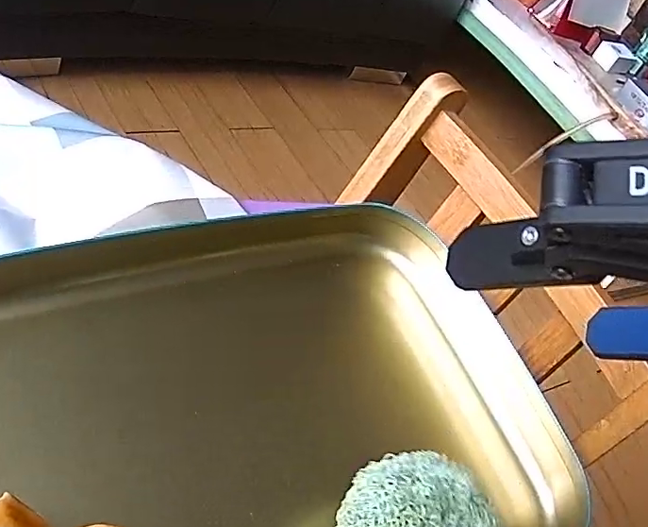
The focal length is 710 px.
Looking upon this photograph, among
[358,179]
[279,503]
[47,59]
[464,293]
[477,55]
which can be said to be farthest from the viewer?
[477,55]

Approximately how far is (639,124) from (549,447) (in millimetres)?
1044

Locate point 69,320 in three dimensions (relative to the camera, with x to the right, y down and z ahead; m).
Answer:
(-0.109, 0.023, 0.288)

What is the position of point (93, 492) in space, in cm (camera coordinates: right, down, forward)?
(-8.5, 8.5, 24.2)

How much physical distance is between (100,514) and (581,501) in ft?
0.738

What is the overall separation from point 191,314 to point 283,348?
46 mm

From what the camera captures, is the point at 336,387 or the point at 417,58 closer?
the point at 336,387

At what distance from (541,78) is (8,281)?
4.092 feet

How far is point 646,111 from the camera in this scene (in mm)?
1209

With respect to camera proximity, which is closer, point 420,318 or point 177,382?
point 177,382

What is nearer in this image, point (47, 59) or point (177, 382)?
point (177, 382)

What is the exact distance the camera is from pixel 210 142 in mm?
1102

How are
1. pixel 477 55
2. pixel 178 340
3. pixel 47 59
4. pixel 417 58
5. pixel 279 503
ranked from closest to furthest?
pixel 279 503 < pixel 178 340 < pixel 47 59 < pixel 417 58 < pixel 477 55

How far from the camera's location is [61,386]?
0.266m

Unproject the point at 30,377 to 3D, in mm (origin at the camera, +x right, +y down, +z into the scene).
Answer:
(-117, 44, 262)

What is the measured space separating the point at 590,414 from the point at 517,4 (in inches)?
35.74

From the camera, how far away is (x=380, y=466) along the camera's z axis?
26.3cm

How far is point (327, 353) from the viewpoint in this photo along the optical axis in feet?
1.123

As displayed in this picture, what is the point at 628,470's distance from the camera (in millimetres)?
1042

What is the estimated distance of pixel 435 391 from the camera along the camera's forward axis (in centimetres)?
36.1

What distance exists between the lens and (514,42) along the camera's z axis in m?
1.349

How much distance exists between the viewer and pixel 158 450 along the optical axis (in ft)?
0.875

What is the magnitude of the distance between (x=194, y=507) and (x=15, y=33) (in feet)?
2.964
